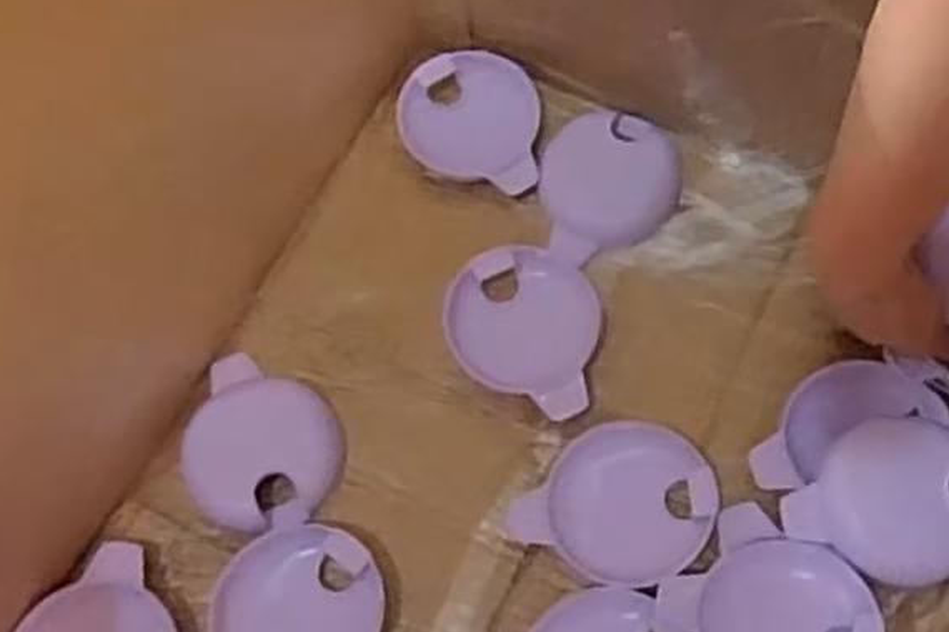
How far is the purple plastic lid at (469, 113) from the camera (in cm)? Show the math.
Edge pixels: (469, 49), (468, 183)
Actual size ≈ 8.4 cm
Size in the image = √((469 - 468)² + (183 - 49)²) = 134 px
Focal length ≈ 1160 px
Depth = focal length · actual size / size in the image = 1160 · 8.4 / 134 = 72.7 cm
